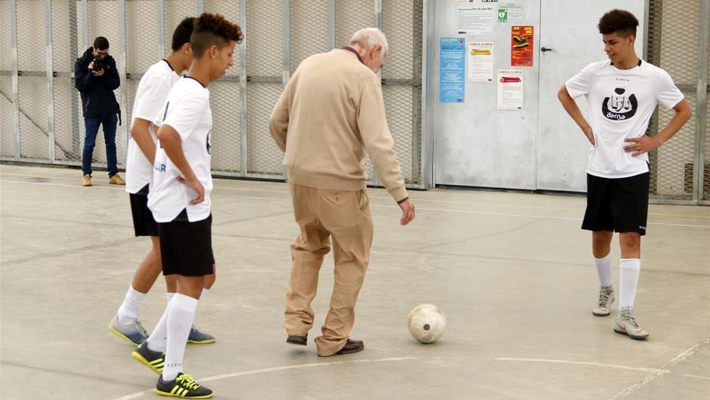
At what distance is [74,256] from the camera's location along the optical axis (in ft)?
28.3

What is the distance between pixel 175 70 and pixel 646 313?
351 cm

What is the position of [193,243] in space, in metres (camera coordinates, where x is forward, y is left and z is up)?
(4.86, 0.80, -0.21)

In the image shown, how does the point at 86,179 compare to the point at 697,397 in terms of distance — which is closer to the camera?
the point at 697,397

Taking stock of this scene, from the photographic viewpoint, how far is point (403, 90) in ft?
44.3

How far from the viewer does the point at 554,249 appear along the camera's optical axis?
29.5 feet

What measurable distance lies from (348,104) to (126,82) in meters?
10.7

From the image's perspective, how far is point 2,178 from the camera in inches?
575

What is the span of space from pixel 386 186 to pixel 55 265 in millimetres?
3866

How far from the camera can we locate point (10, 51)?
1672 centimetres

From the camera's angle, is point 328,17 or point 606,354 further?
point 328,17

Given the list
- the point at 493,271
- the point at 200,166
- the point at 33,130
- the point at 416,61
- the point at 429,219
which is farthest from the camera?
the point at 33,130

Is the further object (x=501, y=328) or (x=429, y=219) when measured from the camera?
(x=429, y=219)

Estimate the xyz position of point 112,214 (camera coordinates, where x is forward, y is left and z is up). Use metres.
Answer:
(11.07, 2.73, -0.16)

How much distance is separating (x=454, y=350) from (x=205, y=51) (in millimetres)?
2289

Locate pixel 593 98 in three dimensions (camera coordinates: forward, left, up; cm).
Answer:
(643, -156, 66)

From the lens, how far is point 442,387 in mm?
5090

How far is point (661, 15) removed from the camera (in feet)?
39.0

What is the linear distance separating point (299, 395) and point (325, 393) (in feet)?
0.45

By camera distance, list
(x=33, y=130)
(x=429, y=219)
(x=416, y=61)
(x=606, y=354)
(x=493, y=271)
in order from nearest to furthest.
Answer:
(x=606, y=354)
(x=493, y=271)
(x=429, y=219)
(x=416, y=61)
(x=33, y=130)

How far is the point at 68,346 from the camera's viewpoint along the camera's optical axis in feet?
19.2

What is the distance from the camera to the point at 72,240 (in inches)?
369

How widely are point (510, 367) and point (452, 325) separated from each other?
0.98 meters
